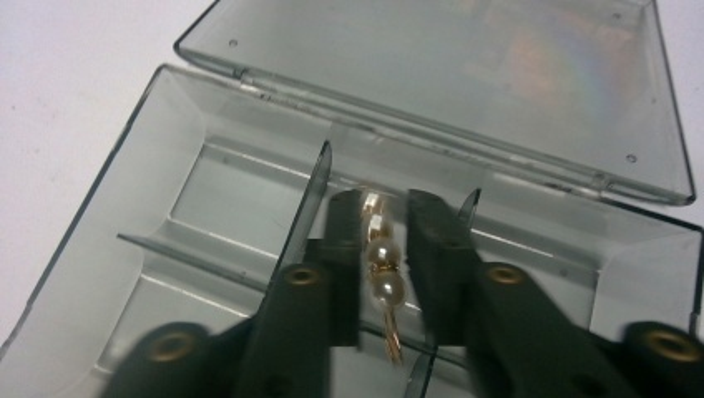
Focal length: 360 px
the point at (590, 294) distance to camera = 141 mm
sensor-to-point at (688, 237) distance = 110 mm
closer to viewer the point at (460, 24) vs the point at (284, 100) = the point at (284, 100)
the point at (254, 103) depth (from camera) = 129 mm
